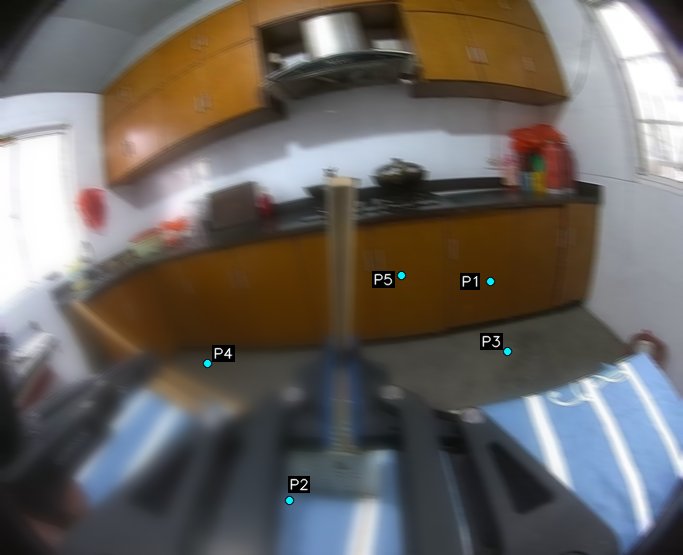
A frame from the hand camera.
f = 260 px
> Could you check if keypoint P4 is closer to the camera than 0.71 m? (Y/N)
N.
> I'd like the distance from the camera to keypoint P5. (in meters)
Roughly 1.33 m.
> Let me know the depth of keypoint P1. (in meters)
Roughly 1.29 m.
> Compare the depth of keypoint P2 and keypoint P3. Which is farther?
Keypoint P3.
